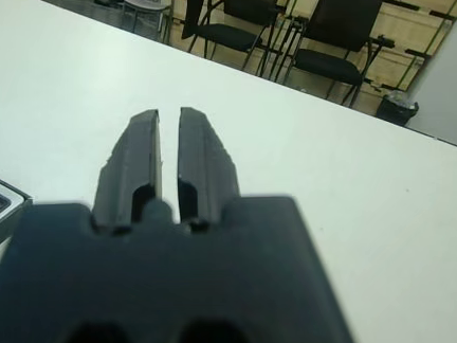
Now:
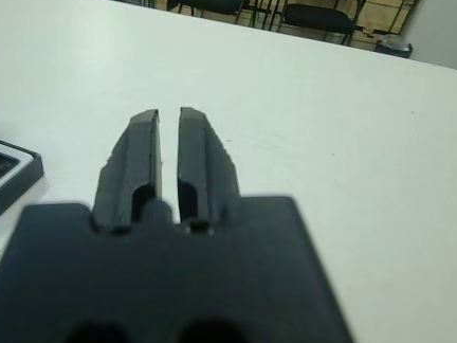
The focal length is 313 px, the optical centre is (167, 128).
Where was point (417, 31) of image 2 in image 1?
[424, 91]
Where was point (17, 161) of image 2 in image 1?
[8, 202]
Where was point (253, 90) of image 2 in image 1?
[251, 146]
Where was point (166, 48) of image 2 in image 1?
[173, 90]
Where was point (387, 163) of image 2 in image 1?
[374, 244]
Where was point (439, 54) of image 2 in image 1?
[444, 116]
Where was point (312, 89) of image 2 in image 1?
[309, 152]
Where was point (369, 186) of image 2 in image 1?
[352, 268]
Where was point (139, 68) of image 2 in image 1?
[143, 108]
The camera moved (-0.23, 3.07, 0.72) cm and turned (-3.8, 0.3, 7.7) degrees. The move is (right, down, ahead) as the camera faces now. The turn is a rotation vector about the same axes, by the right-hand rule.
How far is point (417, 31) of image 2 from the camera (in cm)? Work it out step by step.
Same point in image 1: (424, 91)
Lens distortion: small
With the camera's turn undone = (424, 91) rotated by (3.8, -0.3, -7.7) degrees = (416, 36)
Parallax in y = 36 - 31 = 5 px, too small to triangulate
Estimated depth ~ 222.3 cm
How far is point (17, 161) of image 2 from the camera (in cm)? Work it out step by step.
Same point in image 1: (8, 202)
Lens distortion: small
With the camera's turn undone = (8, 202) rotated by (3.8, -0.3, -7.7) degrees = (18, 201)
Parallax in y = 201 - 161 = 40 px
Pixels from centre = 201 - 128 = 73 px
Depth = (focal length * move down - pixels from centre * move ahead) / parallax = (313 * 3.07 - 73 * 0.72) / 40 = (960.91 - 52.56) / 40 = 908.35 / 40 = 22.7 cm
